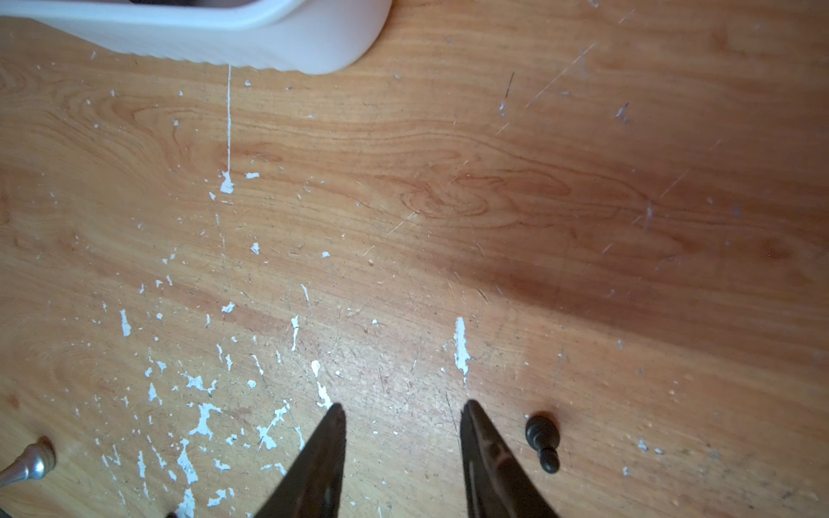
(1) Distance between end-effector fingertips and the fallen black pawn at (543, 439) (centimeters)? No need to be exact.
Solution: 8
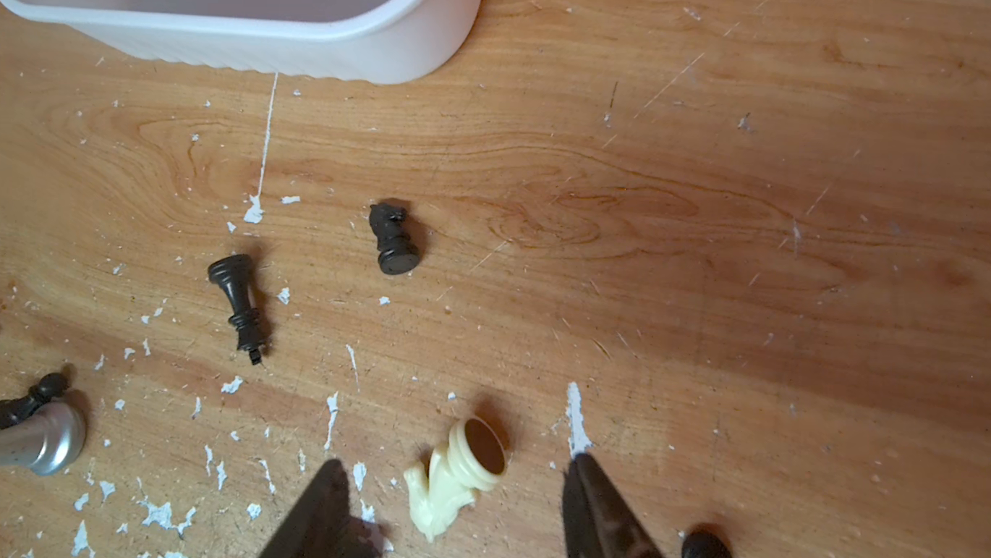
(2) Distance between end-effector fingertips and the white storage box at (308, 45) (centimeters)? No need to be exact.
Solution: 15
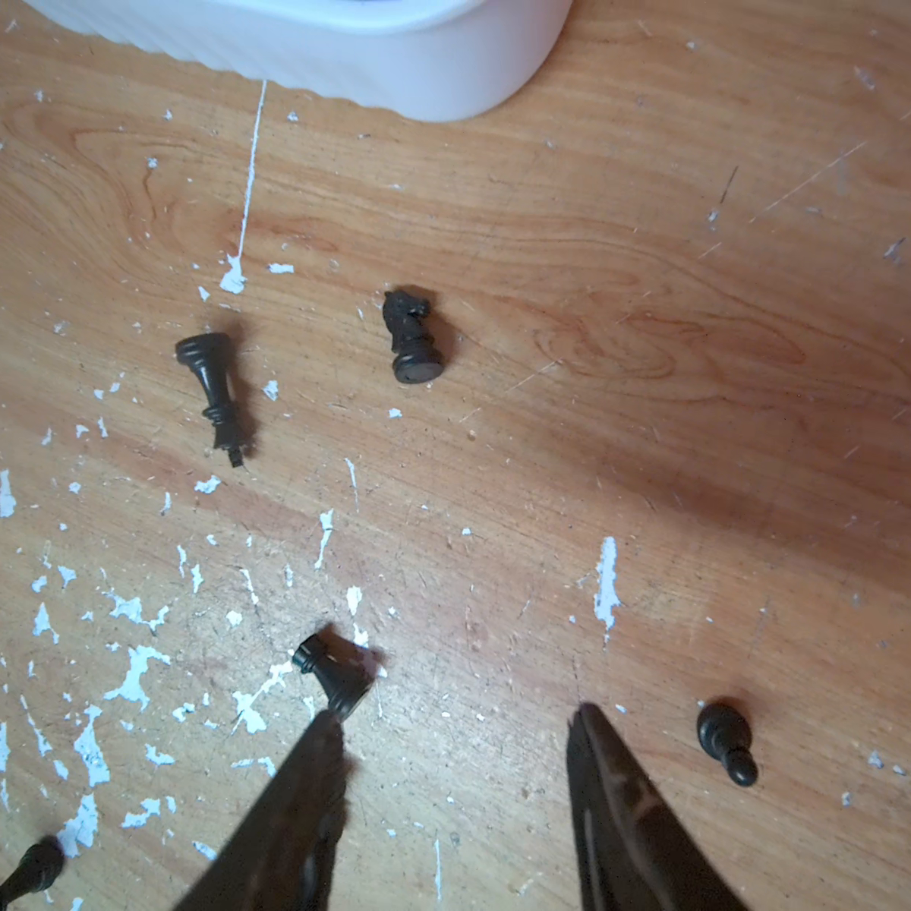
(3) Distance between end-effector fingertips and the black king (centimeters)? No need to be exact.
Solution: 15
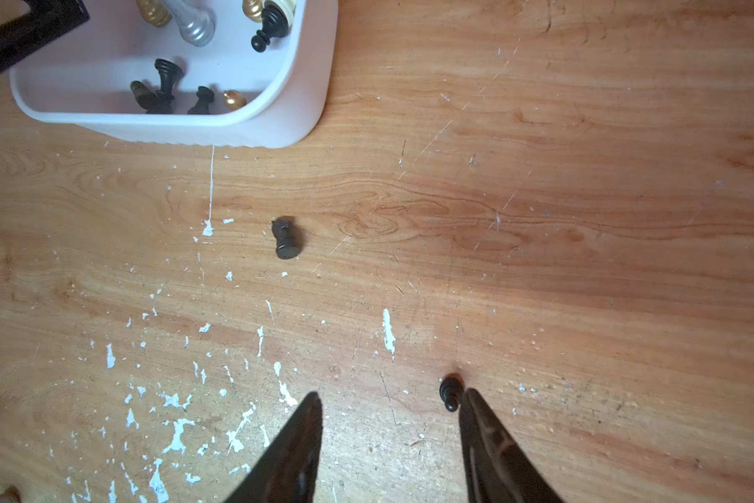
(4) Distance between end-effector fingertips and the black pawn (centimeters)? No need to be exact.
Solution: 10
